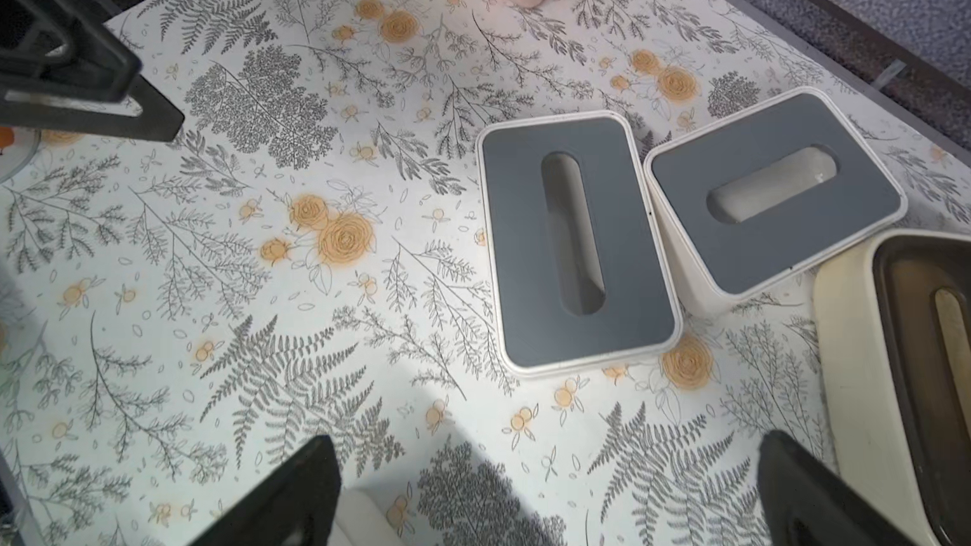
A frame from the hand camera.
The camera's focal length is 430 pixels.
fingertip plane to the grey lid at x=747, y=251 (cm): 20.5
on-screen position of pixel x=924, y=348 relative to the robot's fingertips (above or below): above
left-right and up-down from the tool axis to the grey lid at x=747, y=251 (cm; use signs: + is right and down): +14.6, +7.3
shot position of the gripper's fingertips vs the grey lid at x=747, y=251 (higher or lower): lower
